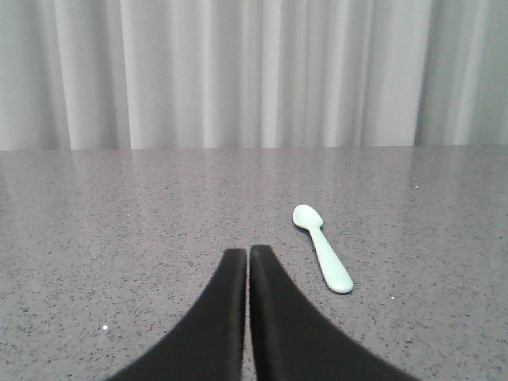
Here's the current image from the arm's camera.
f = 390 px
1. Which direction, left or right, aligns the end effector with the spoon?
right
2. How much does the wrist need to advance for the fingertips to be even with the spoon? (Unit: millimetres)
289 millimeters
